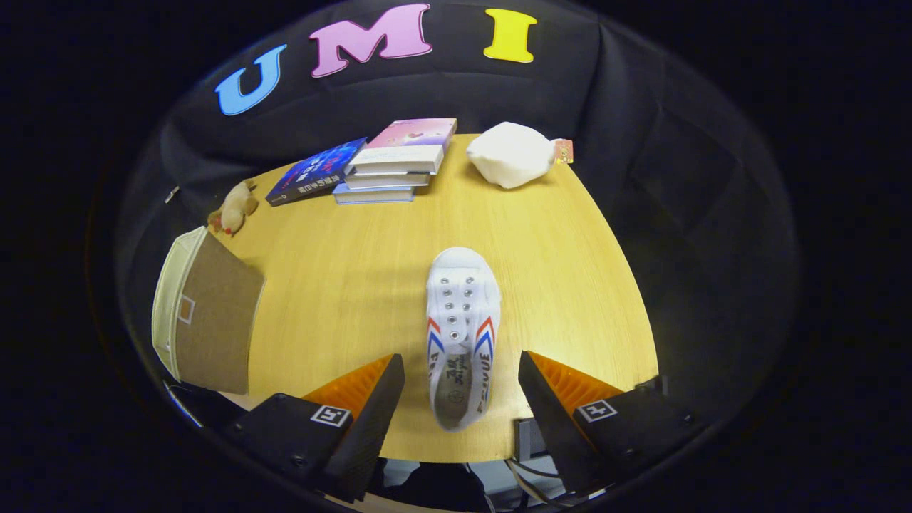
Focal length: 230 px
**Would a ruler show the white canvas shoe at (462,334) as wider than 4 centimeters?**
yes

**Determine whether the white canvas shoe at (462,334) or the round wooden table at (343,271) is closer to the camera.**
the white canvas shoe

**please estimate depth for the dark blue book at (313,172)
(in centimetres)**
41.2 centimeters

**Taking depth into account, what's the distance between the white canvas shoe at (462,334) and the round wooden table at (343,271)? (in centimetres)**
22.4 centimeters

